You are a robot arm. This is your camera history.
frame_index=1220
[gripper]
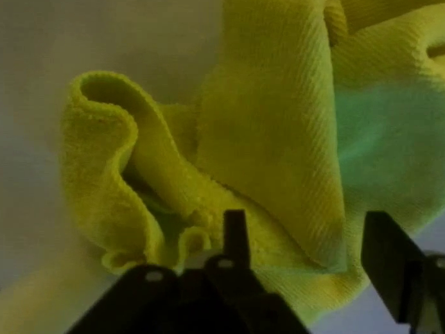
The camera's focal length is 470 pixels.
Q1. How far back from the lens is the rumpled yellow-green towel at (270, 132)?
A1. Roughly 182 mm

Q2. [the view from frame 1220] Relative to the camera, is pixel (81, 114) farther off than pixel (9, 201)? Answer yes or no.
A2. No

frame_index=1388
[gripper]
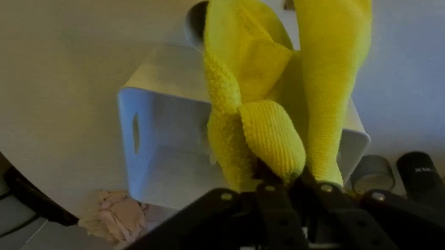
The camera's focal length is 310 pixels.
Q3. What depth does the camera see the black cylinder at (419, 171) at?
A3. Roughly 625 mm

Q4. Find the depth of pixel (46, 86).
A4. Roughly 694 mm

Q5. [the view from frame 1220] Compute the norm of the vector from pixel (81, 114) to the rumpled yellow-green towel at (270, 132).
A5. Roughly 72 mm

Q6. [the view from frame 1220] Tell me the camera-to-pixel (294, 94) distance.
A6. Roughly 166 mm

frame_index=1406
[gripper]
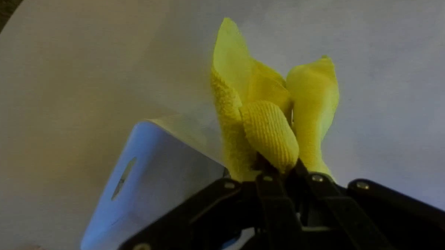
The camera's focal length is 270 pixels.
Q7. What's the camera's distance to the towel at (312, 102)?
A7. Roughly 173 mm

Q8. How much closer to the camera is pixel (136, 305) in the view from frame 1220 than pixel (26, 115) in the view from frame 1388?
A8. 664 mm

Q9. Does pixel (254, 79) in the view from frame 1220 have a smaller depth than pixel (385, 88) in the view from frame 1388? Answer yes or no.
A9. Yes

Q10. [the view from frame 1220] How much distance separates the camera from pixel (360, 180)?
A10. Roughly 202 mm

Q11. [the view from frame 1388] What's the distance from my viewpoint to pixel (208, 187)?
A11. Roughly 686 mm

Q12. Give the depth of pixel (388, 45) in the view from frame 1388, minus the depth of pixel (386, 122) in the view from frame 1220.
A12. 347 mm

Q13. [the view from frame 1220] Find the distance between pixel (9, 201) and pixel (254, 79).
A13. Roughly 224 mm

